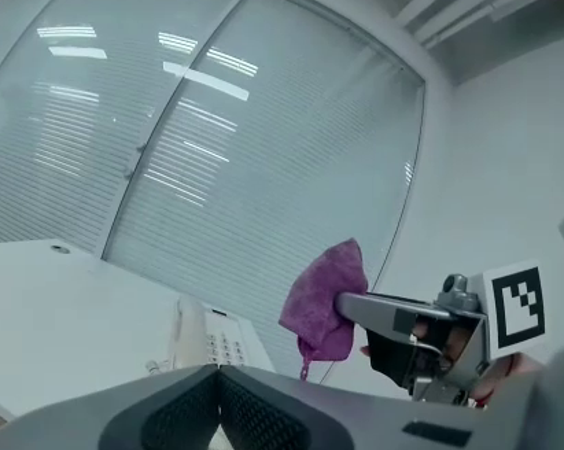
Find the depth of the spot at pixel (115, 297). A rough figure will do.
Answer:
15 inches
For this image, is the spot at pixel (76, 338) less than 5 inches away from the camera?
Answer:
no
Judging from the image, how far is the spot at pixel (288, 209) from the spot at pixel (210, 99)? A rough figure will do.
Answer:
20 inches
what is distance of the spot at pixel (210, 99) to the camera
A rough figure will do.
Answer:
29 inches
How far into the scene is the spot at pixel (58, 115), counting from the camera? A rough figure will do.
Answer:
20 inches
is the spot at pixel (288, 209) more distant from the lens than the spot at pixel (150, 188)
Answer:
yes
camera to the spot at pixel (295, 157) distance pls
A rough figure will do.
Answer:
33 inches
